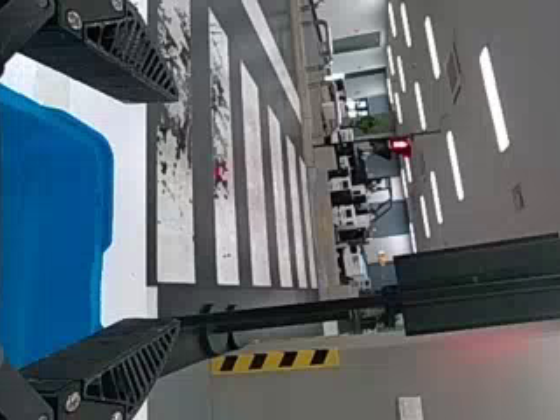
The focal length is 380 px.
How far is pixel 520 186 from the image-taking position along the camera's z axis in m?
3.773

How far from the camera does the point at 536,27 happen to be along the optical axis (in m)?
3.009

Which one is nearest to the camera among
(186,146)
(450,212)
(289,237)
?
(186,146)

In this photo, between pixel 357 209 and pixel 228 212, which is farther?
pixel 357 209

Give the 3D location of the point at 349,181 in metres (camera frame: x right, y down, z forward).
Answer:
(1.752, -0.728, 9.441)

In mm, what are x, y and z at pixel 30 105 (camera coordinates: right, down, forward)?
(-216, -91, 351)

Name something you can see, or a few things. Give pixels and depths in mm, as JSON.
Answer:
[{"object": "blue bin", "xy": [55, 228], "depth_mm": 401}]

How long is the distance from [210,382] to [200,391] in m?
0.141

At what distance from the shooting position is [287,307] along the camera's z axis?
5.194 feet

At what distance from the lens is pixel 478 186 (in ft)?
17.377

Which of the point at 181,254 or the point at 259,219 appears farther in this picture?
the point at 259,219

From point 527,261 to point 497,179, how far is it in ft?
11.443

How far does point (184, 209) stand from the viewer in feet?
7.635

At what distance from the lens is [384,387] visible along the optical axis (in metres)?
2.075

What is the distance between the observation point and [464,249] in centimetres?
155.6

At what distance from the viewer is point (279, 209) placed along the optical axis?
451.6 cm

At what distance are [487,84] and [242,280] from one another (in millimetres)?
3608

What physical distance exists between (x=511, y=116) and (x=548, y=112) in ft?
2.702
